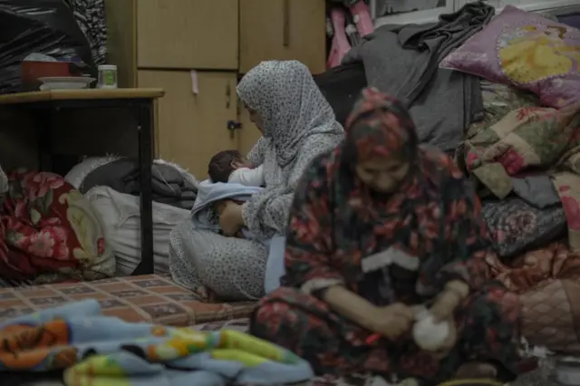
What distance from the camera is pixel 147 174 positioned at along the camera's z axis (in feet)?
8.75

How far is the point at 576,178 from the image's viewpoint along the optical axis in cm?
216

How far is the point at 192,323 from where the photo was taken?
2133 millimetres

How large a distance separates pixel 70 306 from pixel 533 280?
1.16m

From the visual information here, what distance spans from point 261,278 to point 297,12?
1.94 meters

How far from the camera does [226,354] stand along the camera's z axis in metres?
1.52

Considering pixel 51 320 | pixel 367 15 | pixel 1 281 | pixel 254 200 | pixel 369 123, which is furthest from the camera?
pixel 367 15

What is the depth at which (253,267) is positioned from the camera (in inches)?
86.3

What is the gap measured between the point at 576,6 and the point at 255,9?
1.50 meters

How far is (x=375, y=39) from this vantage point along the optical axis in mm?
2947

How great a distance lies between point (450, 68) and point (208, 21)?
1338mm

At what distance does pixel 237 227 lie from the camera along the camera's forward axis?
7.55 feet

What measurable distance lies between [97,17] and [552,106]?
2013 mm

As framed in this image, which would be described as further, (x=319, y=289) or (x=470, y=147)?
(x=470, y=147)

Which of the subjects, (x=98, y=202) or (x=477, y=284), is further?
(x=98, y=202)

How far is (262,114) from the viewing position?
2.25 m

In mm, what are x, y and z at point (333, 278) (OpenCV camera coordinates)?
(82, 163, 1468)

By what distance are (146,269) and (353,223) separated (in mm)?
1401

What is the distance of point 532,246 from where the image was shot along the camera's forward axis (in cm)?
210

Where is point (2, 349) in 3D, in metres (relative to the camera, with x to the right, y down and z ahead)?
(-0.59, 0.32, 1.57)

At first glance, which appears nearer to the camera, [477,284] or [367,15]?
[477,284]

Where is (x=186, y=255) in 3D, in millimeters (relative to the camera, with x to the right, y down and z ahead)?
(-330, 200, 2447)

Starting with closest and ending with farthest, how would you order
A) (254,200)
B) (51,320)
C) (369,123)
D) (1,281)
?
(369,123) → (51,320) → (254,200) → (1,281)
